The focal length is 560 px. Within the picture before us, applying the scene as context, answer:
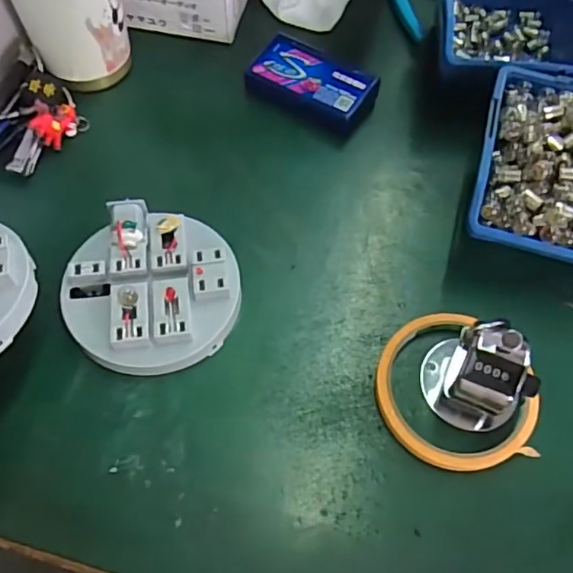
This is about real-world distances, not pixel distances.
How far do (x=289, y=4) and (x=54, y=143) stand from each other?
0.224 meters

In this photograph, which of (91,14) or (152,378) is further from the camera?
(91,14)

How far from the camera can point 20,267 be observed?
0.953ft

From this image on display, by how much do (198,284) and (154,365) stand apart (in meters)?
0.053

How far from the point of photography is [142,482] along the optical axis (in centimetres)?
29.4

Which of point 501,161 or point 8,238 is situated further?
point 501,161

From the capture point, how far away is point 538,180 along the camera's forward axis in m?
0.326

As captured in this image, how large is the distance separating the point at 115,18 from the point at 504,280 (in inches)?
12.77

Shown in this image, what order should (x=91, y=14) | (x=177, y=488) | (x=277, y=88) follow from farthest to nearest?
1. (x=277, y=88)
2. (x=91, y=14)
3. (x=177, y=488)

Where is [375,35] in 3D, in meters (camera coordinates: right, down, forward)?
(0.076, -0.214, 0.475)

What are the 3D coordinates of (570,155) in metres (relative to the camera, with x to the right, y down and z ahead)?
(0.170, -0.079, 0.334)

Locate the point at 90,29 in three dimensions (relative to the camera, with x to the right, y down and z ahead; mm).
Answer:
(-135, -177, 383)

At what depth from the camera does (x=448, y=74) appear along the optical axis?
15.66 inches

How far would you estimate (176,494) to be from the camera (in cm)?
29.2

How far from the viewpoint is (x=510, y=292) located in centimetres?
35.8

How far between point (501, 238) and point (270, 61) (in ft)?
0.719

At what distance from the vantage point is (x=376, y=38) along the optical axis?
474mm

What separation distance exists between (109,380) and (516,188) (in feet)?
0.862

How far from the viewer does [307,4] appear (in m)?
0.458

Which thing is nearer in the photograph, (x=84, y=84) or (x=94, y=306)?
(x=94, y=306)

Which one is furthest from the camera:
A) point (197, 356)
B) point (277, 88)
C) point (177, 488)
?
point (277, 88)

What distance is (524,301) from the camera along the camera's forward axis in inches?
13.99

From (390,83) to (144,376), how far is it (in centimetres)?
30.6
